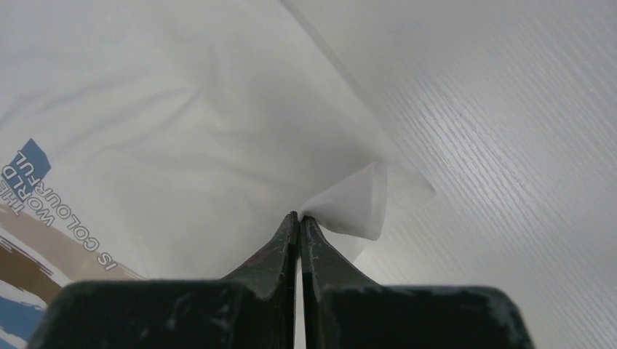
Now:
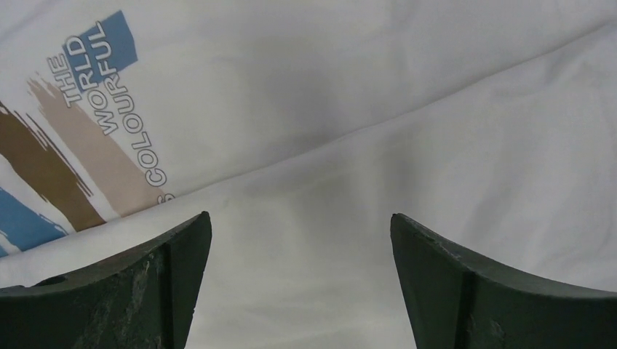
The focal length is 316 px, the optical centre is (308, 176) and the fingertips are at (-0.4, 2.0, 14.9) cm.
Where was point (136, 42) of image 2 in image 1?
[47, 155]
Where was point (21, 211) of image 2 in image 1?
[8, 304]
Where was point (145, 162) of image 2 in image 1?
[80, 236]
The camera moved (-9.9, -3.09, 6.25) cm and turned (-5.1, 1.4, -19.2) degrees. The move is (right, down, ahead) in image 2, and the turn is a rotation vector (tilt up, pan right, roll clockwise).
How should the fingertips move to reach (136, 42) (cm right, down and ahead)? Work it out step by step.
Match in image 1: (47, 155)
Lens distortion: small
Corrected for the turn = (47, 155) rotated by (5.1, -1.4, 19.2) degrees = (55, 36)
Parallax in x = 55 - 136 = -81 px
Pixels from centre = 55 - 308 = -253 px
Depth = (focal length * move right - pixels from centre * move ahead) / parallax = (316 * (-9.9) - (-253) * 6.25) / (-81) = (-3128.4 - (-1581.25)) / (-81) = -1547.15 / (-81) = 19.1 cm
Right of the camera ≈ -10.6 cm
Down from the camera ≈ -8.2 cm
From the fingertips = (right, down, depth) - fingertips = (-10.6, -8.2, 19.1) - (-0.4, 2.0, 14.9) = (-10.2, -10.2, 4.2) cm
Would closing now pinch that exact spot? no
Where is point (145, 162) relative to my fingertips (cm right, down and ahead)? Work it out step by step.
Match in image 1: (80, 236)
Lens distortion: small
Corrected for the turn = (80, 236) rotated by (5.1, -1.4, 19.2) degrees = (66, 128)
Parallax in x = 66 - 145 = -79 px
Pixels from centre = 66 - 308 = -242 px
Depth = (focal length * move right - pixels from centre * move ahead) / parallax = (316 * (-9.9) - (-242) * 6.25) / (-79) = (-3128.4 - (-1512.5)) / (-79) = -1615.9 / (-79) = 20.5 cm
Right of the camera = (x - centre x) * depth / focal length = (145 - 308) * 20.5 / 316 = -10.6 cm
Down from the camera = (y - centre y) * depth / focal length = (162 - 176) * 20.5 / 316 = -0.9 cm
From the fingertips = (right, down, depth) - fingertips = (-10.6, -0.9, 20.5) - (-0.4, 2.0, 14.9) = (-10.2, -2.9, 5.6) cm
Would closing now pinch that exact spot? no
